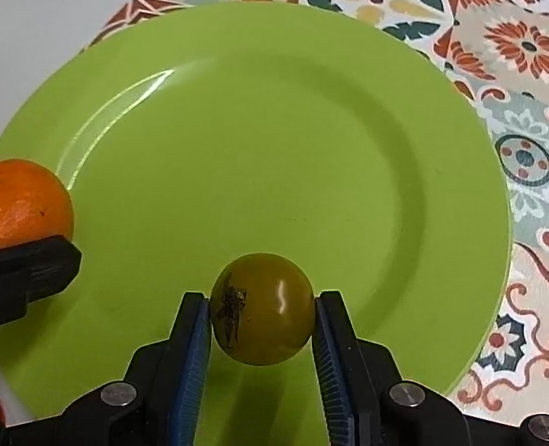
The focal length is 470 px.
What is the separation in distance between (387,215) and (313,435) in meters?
0.091

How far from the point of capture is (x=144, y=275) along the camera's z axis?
7.00 inches

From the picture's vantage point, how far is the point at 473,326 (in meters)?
0.148

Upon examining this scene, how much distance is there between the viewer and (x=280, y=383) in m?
0.151

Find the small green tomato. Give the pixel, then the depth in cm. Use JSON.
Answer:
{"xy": [263, 309], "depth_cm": 11.1}

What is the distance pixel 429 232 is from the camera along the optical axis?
17.3 cm

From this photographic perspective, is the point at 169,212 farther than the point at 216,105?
No

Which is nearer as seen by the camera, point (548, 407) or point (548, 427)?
point (548, 427)

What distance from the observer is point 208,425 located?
14.1 centimetres

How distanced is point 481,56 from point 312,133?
4.78 inches

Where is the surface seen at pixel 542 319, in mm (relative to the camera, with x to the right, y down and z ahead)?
(110, 42, 168)

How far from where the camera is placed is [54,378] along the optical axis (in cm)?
14.5

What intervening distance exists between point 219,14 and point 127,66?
0.183ft

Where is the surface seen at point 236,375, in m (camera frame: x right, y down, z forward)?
(-0.013, 0.052, 0.155)

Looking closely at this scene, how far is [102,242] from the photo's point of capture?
0.185 metres

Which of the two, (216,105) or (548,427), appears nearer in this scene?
(548,427)

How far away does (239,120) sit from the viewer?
211 millimetres

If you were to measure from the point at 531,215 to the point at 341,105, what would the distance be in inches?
4.01
